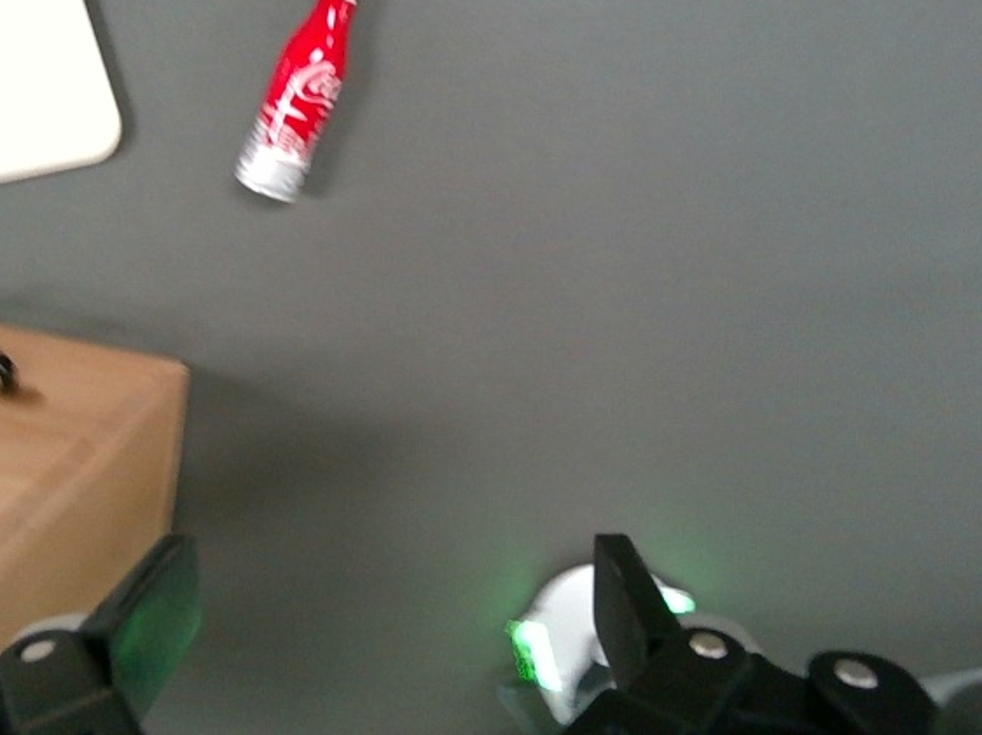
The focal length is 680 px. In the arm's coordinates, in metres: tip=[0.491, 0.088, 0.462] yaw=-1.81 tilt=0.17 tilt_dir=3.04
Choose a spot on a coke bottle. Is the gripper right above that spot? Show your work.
Coke bottle: pixel (299, 88)
Spot straight below the gripper: (408, 221)
Error right in the image ≈ -0.080 m
Error up in the image ≈ 0.114 m
Image right, in the arm's axes = (cos(yaw), sin(yaw)) = (cos(-1.81), sin(-1.81)) = (-0.237, -0.972)
Image up, in the arm's axes = (-sin(yaw), cos(yaw)) = (0.972, -0.237)
Move = error right * image right + error up * image up = -0.080 * (-0.237, -0.972) + 0.114 * (0.972, -0.237) = (0.130, 0.051) m
Goal = tip + move = (0.491, 0.088) + (0.130, 0.051) = (0.621, 0.139) m
Length of the move = sqrt(0.130^2 + 0.051^2) = 0.140 m
Lined up (within 0.02 m)? 0.140 >= 0.02, so no
